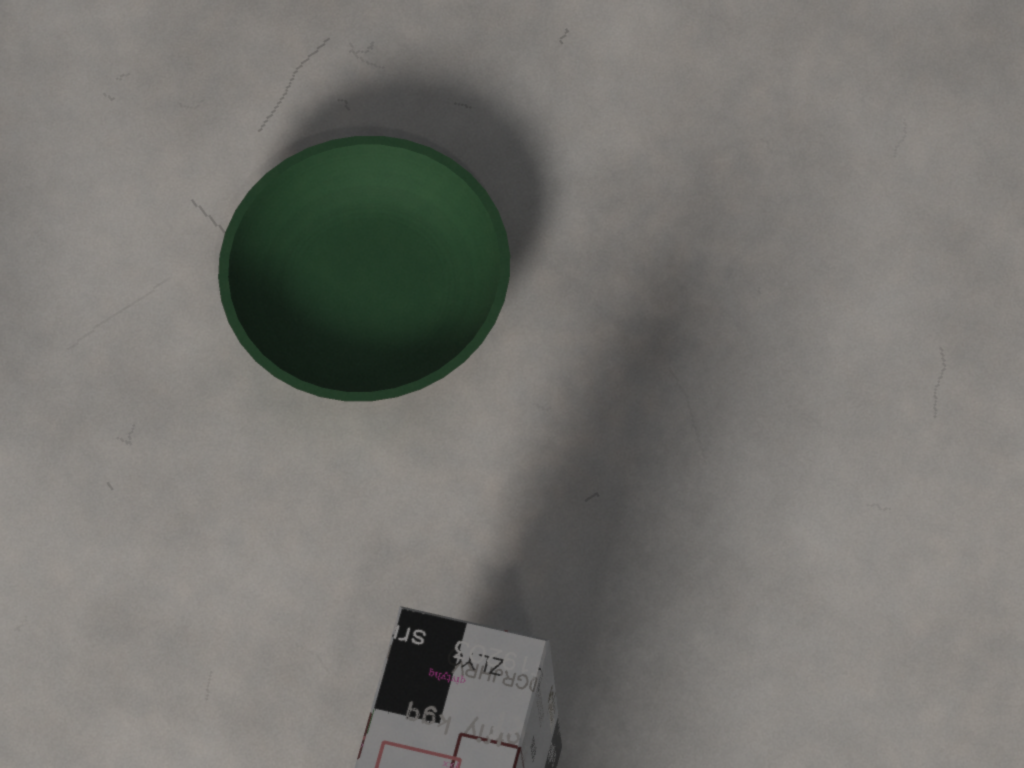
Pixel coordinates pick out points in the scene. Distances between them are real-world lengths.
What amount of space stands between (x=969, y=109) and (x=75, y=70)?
0.898ft

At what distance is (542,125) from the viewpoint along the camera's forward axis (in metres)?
1.101

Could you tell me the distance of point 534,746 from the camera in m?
0.955

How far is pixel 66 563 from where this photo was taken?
3.455 feet

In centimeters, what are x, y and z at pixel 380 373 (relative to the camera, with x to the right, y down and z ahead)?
(-3.9, -0.3, 106.4)

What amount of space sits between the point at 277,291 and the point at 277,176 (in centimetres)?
3.4

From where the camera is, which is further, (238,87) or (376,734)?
(238,87)

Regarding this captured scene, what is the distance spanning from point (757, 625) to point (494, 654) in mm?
125

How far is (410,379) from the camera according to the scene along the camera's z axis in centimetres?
105.5

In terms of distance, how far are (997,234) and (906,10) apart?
80 mm

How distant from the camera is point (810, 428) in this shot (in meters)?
1.058

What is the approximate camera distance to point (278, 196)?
1.080 meters

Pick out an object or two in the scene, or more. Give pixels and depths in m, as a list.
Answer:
- bowl (364,268): 1.081 m

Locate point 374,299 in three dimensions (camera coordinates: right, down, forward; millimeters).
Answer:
(-41, -25, 1077)

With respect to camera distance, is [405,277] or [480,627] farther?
[405,277]

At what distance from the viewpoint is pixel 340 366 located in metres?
1.068

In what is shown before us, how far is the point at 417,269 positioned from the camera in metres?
1.080
